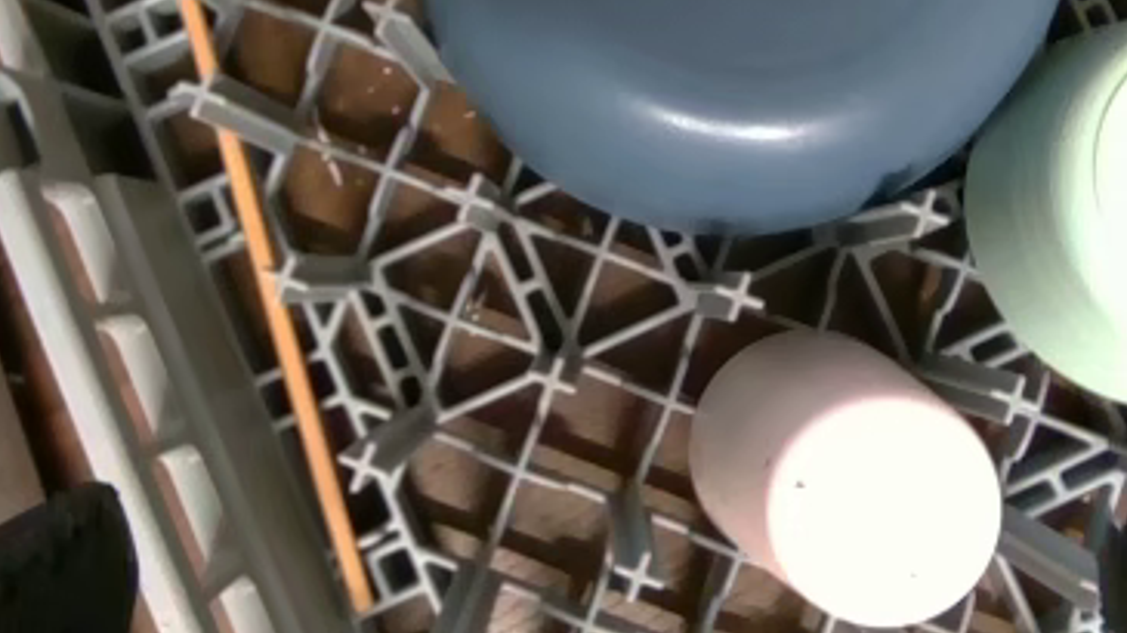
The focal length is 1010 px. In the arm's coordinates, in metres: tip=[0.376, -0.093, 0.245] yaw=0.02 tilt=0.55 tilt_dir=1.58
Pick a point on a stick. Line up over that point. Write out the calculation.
Stick: pixel (248, 199)
Spot straight below the gripper: (601, 391)
Gap right in the image ~ -0.115 m
Gap up in the image ~ 0.061 m
Image right, in the arm's axes = (cos(yaw), sin(yaw)) = (cos(0.02), sin(0.02)) = (1.000, 0.020)
Image up, in the arm's axes = (-sin(yaw), cos(yaw)) = (-0.020, 1.000)
Move = gap right * image right + gap up * image up = -0.115 * (1.000, 0.020) + 0.061 * (-0.020, 1.000) = (-0.116, 0.059) m
New position = tip + move = (0.376, -0.093) + (-0.116, 0.059) = (0.260, -0.034) m
Length of the move = sqrt((-0.116)**2 + 0.059**2) = 0.130 m
Lined up already (within 0.02 m)? 0.130 >= 0.02, so no
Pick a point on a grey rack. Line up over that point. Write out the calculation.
Grey rack: pixel (433, 291)
Spot straight below the gripper: (601, 391)
Gap right in the image ~ -0.057 m
Gap up in the image ~ 0.033 m
Image right, in the arm's axes = (cos(yaw), sin(yaw)) = (cos(0.02), sin(0.02)) = (1.000, 0.020)
Image up, in the arm's axes = (-sin(yaw), cos(yaw)) = (-0.020, 1.000)
Move = gap right * image right + gap up * image up = -0.057 * (1.000, 0.020) + 0.033 * (-0.020, 1.000) = (-0.058, 0.032) m
New position = tip + move = (0.376, -0.093) + (-0.058, 0.032) = (0.318, -0.061) m
Length of the move = sqrt((-0.058)**2 + 0.032**2) = 0.066 m
Lined up already (within 0.02 m)? 0.066 >= 0.02, so no
